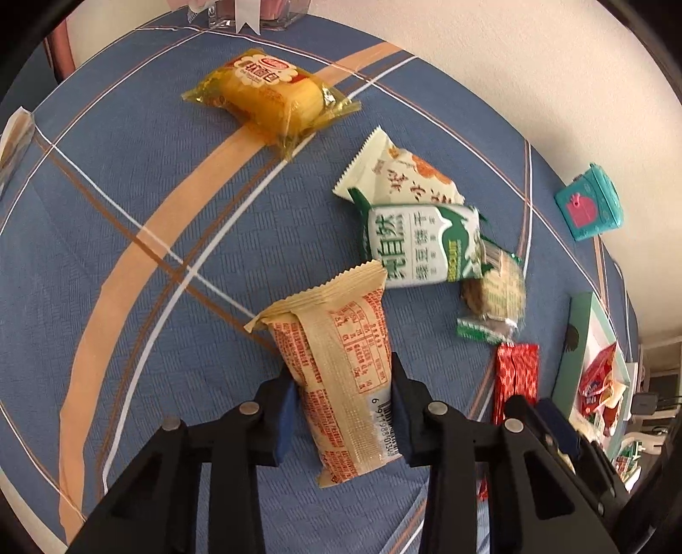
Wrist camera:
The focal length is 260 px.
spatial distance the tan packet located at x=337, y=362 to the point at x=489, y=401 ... 0.132 m
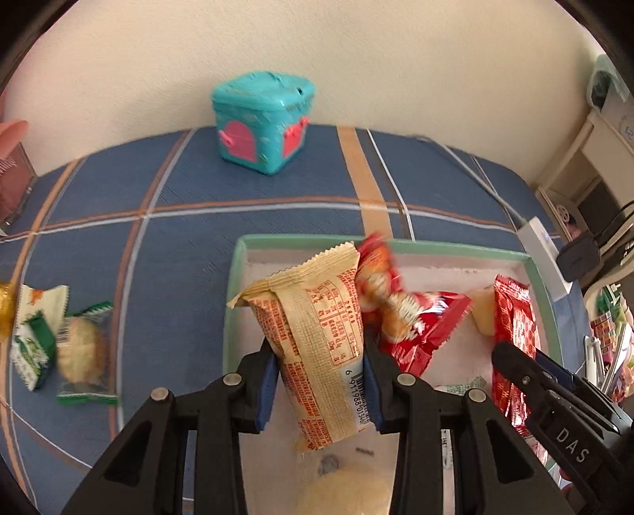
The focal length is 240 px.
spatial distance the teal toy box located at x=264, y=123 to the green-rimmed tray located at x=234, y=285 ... 0.133 m
